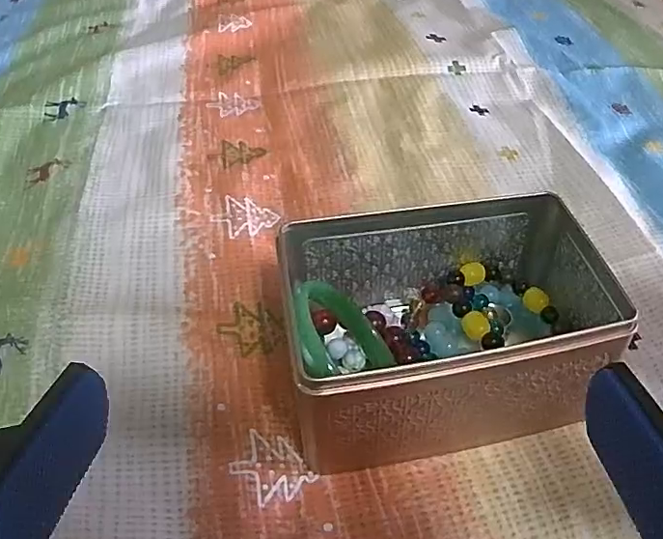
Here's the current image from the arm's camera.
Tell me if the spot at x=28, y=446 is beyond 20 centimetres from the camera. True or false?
false
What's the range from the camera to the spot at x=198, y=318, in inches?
12.0 inches.
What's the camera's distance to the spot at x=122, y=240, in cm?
33.9 centimetres, roughly.
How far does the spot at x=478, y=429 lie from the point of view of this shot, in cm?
24.2 centimetres, roughly.
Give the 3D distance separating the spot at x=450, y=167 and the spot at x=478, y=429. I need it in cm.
Looks like 21.1 centimetres.
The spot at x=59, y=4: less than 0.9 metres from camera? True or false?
true
